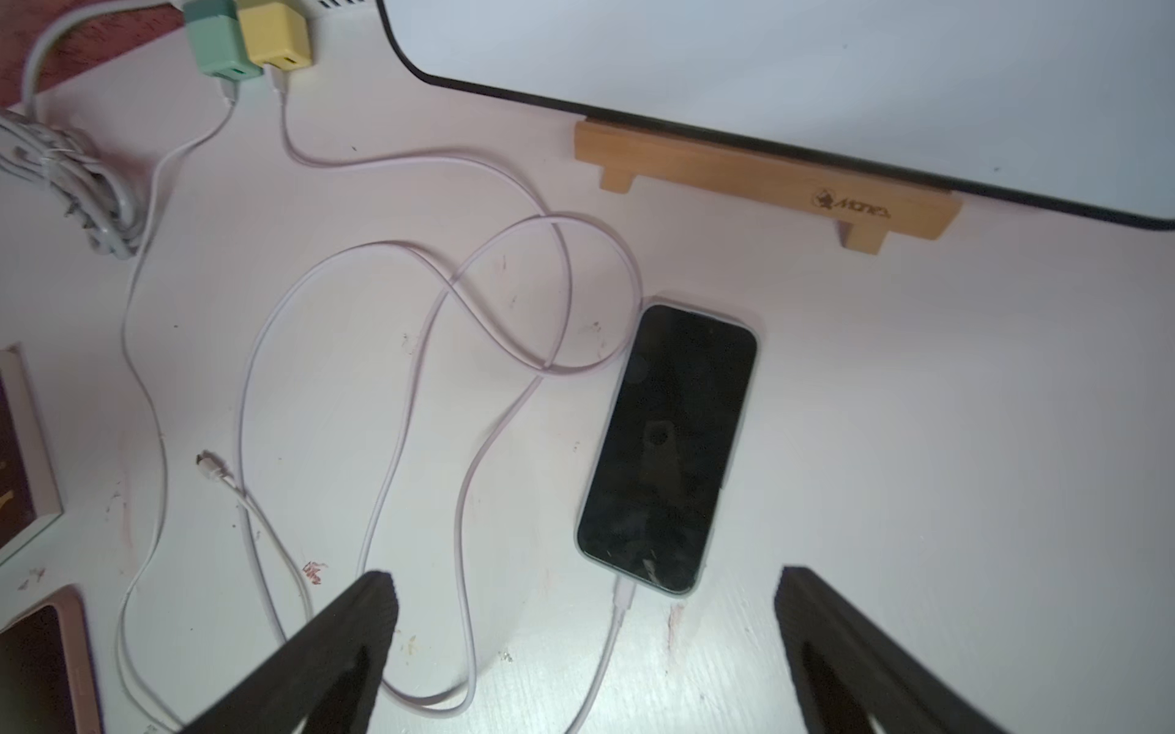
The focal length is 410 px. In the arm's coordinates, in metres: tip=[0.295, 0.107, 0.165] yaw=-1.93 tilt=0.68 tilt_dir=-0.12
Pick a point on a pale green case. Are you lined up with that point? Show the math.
Pale green case: at (666, 444)
Where the gripper would land if it went straight down: (630, 509)
Error right in the picture ~ 0.021 m
Error up in the picture ~ 0.035 m
Picture right, in the arm's axes = (cos(yaw), sin(yaw)) = (cos(-1.93), sin(-1.93)) = (-0.352, -0.936)
Picture up, in the arm's axes = (-sin(yaw), cos(yaw)) = (0.936, -0.352)
Move = error right * picture right + error up * picture up = 0.021 * (-0.352, -0.936) + 0.035 * (0.936, -0.352) = (0.025, -0.032) m
Goal = tip + move = (0.295, 0.107) + (0.025, -0.032) = (0.320, 0.075) m
Length of the move = sqrt(0.025**2 + (-0.032)**2) = 0.041 m
Lined up (within 0.02 m)? 0.041 >= 0.02, so no
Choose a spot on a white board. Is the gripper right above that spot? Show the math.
White board: at (825, 64)
Where the gripper would land if it went straight down: (630, 509)
Error right in the picture ~ 0.094 m
Error up in the picture ~ 0.189 m
Picture right, in the arm's axes = (cos(yaw), sin(yaw)) = (cos(-1.93), sin(-1.93)) = (-0.352, -0.936)
Picture up, in the arm's axes = (-sin(yaw), cos(yaw)) = (0.936, -0.352)
Move = error right * picture right + error up * picture up = 0.094 * (-0.352, -0.936) + 0.189 * (0.936, -0.352) = (0.144, -0.155) m
Goal = tip + move = (0.295, 0.107) + (0.144, -0.155) = (0.439, -0.048) m
Length of the move = sqrt(0.144**2 + (-0.155)**2) = 0.212 m
Lined up (within 0.02 m)? 0.212 >= 0.02, so no
